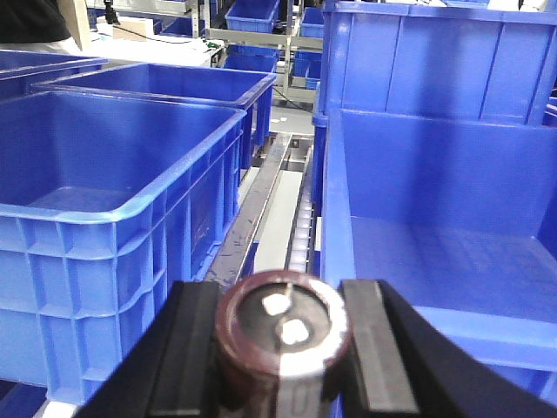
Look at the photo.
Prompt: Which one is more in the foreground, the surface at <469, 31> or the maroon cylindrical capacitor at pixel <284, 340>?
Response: The maroon cylindrical capacitor at pixel <284, 340>.

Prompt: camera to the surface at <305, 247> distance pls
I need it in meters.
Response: 0.642 meters.

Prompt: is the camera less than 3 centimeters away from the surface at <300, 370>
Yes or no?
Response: No.

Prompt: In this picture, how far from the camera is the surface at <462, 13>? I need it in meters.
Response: 0.575 meters.

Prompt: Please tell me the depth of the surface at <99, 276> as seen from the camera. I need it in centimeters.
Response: 29.5 centimeters.

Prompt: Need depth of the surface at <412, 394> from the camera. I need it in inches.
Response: 2.9 inches.

